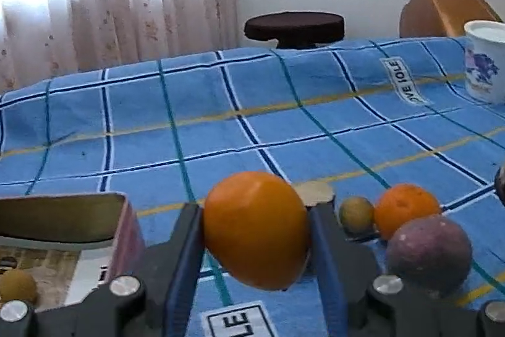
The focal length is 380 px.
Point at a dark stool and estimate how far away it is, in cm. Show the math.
Position in the image: (293, 26)
Opposite edges: (243, 30), (344, 30)
Apparent size = 344 - 243 = 101 px
Real size ≈ 59.5 cm
Depth = focal length * real size / apparent size = 380 * 59.5 / 101 = 223.9 cm
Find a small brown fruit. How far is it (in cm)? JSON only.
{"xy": [17, 284], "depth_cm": 18.6}
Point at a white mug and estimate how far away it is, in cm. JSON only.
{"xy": [496, 69], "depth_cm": 42.5}
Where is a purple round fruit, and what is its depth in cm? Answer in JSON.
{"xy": [428, 253], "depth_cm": 17.3}
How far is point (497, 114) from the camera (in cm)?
41.6
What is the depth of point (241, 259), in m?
0.106
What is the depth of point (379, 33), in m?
2.477
